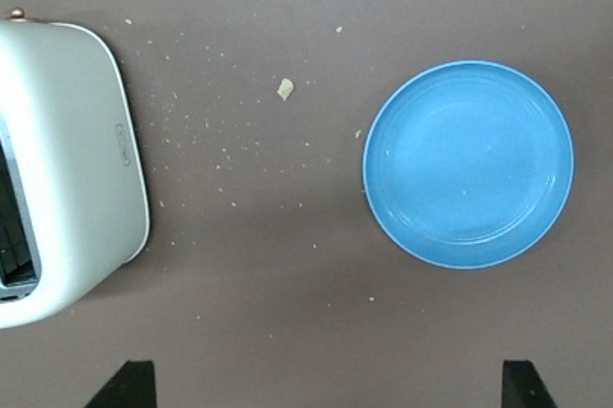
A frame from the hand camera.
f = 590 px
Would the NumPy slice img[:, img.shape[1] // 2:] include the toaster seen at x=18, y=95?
no
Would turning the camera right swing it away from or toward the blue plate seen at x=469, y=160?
toward
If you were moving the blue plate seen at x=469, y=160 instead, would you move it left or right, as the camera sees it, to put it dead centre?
left
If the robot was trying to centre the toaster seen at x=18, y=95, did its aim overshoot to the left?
no
